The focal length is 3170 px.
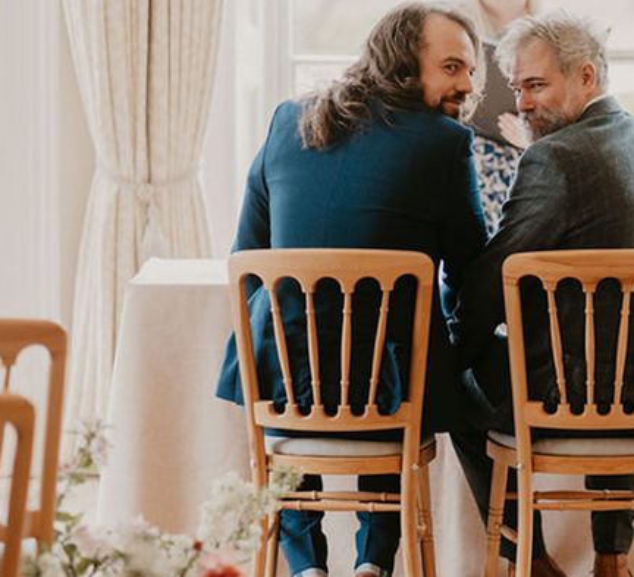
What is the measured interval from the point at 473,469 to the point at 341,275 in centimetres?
105

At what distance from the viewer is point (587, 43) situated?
690 cm

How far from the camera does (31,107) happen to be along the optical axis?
9.87 metres

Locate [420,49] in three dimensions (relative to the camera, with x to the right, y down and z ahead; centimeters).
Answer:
(22, -51, 676)

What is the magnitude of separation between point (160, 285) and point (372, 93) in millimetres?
817

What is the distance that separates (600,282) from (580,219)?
0.58 ft

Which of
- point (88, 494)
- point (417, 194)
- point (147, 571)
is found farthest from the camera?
point (88, 494)

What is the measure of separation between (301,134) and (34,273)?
330 centimetres

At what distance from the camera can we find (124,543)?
14.0 ft

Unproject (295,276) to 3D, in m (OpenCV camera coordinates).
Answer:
(-0.04, -0.02, 6.30)

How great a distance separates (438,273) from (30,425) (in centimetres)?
305

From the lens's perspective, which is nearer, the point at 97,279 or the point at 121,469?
the point at 121,469

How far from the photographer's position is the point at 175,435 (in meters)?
7.33

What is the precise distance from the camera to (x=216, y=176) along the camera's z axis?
33.3ft

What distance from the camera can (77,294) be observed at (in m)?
9.97

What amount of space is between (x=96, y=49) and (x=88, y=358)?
97cm

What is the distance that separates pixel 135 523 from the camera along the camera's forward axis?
4327mm

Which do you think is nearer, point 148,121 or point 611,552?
point 611,552

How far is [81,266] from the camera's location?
997cm

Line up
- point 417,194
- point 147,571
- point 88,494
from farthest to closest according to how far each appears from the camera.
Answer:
point 88,494, point 417,194, point 147,571

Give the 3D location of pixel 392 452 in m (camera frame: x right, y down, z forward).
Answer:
(0.16, 0.34, 6.56)

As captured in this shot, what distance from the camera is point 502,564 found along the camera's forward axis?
24.6 ft

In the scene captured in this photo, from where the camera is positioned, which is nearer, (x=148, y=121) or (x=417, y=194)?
(x=417, y=194)
